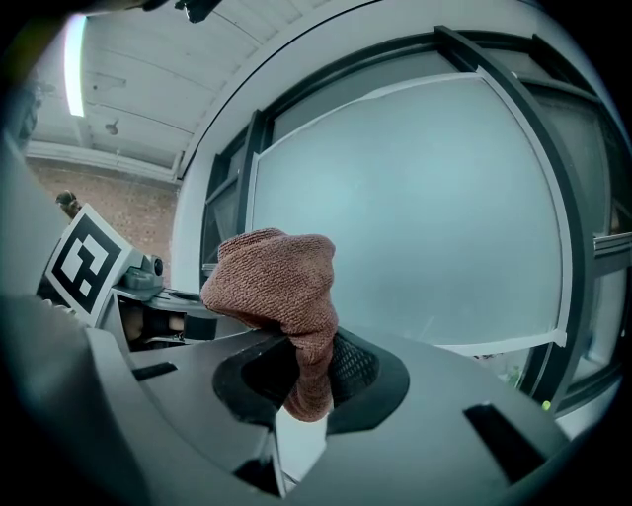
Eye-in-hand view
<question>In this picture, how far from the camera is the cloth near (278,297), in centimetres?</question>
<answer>7.0 cm</answer>
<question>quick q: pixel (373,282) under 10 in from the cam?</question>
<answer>no</answer>
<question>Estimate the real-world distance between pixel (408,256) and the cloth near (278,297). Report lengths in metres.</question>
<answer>0.530 m</answer>
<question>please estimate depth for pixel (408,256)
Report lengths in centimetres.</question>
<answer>47.4 cm</answer>
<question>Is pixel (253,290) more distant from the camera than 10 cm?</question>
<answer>no</answer>
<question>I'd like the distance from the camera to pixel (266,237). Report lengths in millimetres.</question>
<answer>82 mm</answer>
